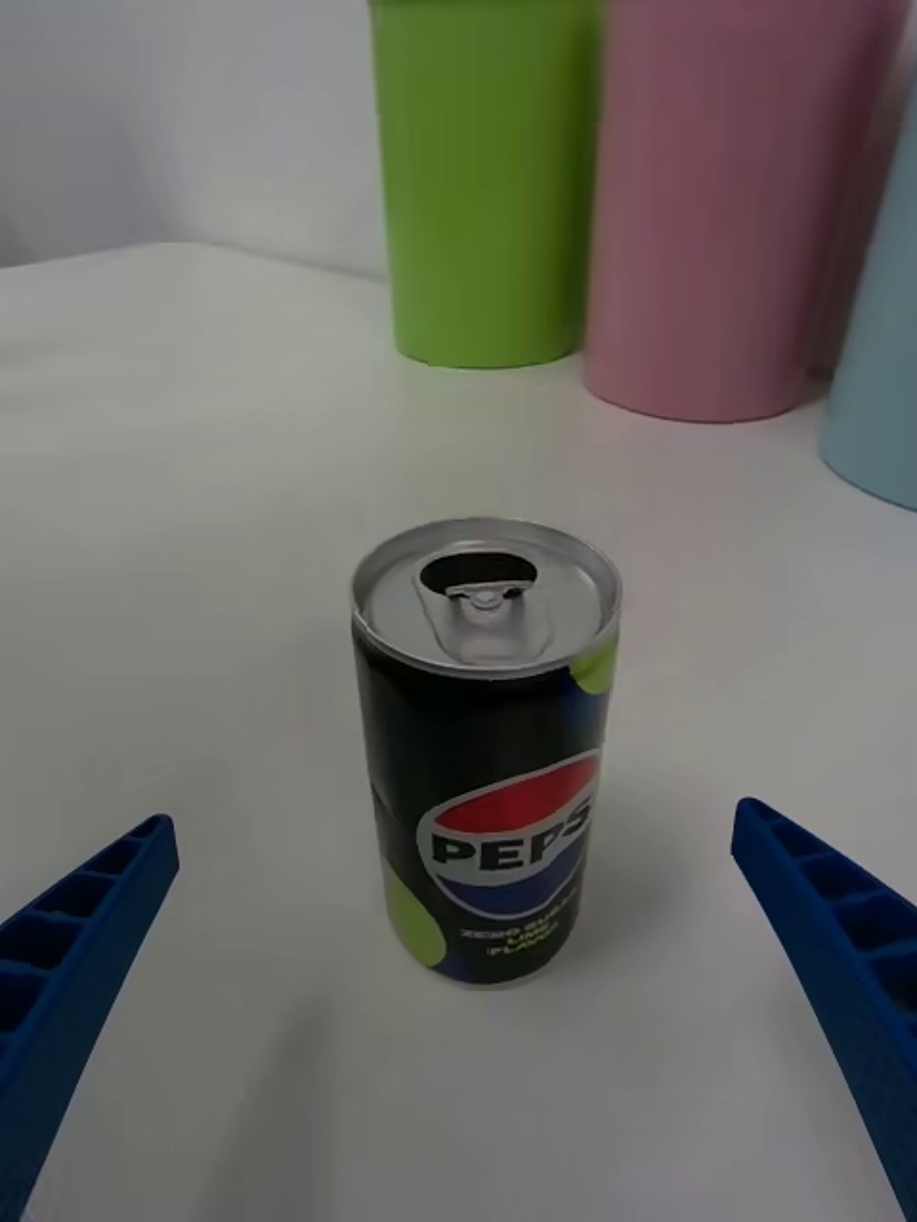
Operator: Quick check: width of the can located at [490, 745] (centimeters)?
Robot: approx. 4.8 centimeters
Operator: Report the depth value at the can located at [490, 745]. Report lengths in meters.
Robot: approx. 0.134 meters
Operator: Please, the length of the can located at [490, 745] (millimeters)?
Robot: approx. 112 millimeters
